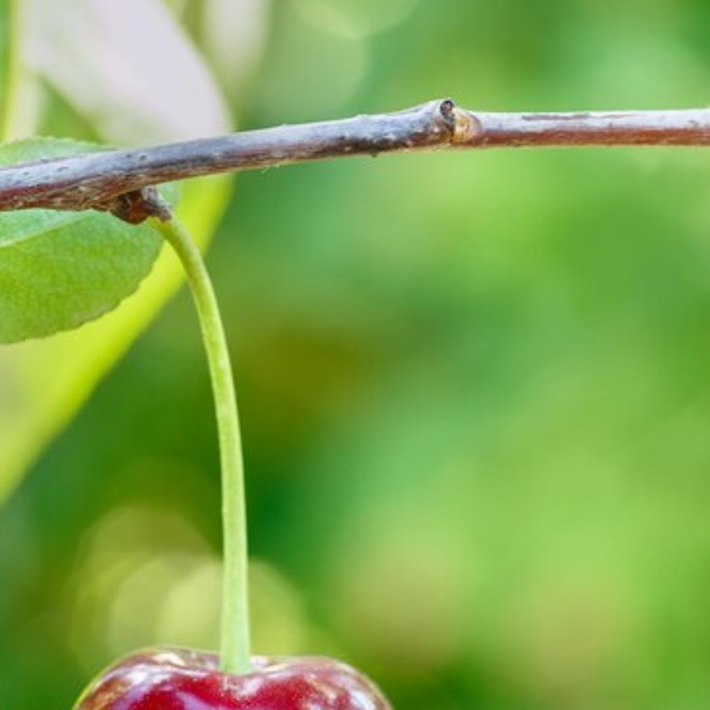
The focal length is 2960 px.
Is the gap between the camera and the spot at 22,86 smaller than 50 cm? Yes.
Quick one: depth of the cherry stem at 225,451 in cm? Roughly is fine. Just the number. 19
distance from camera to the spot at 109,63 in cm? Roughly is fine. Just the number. 24
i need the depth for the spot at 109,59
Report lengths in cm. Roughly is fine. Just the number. 24
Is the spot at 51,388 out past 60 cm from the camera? No.
